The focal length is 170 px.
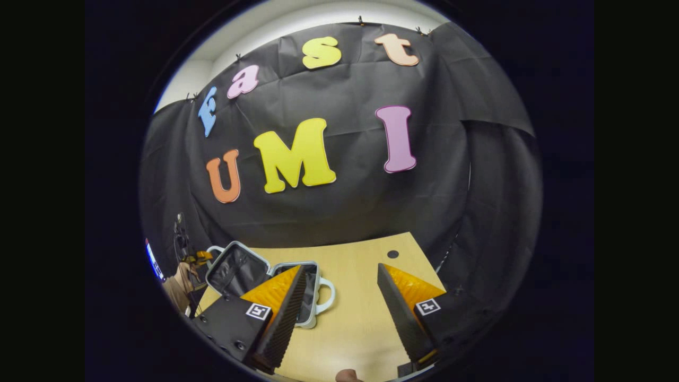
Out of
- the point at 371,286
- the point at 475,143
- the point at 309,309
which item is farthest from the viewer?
the point at 475,143

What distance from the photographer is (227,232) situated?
0.899 m

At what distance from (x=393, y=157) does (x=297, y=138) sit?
41.4 centimetres

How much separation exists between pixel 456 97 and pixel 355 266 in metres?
1.071

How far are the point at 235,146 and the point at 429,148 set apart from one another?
0.955 m

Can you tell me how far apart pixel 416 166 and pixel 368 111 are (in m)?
0.339

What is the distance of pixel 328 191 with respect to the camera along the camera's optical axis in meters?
0.726

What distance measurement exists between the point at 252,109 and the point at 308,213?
650 mm

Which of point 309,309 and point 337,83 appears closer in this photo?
point 309,309

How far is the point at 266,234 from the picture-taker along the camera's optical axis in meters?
0.864

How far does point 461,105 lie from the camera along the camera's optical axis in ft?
1.882

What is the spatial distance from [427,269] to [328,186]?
59.3 centimetres

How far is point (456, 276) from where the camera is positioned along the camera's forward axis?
862mm

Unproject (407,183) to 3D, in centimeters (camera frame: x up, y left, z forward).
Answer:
(5.4, -29.1, 71.3)

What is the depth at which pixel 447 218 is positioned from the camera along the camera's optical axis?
0.782 meters

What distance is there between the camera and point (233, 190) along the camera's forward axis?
0.791 metres

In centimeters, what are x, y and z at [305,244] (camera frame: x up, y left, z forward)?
(-31.3, 20.5, 86.0)

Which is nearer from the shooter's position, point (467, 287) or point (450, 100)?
point (450, 100)

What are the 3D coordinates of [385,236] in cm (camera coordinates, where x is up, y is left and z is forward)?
(-25.2, -22.0, 82.8)

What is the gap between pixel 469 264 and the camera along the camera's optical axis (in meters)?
0.761

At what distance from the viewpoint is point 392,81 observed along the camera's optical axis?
543 mm

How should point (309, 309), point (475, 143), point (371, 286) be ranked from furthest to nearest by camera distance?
point (475, 143)
point (371, 286)
point (309, 309)

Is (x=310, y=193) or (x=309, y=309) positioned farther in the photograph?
(x=310, y=193)
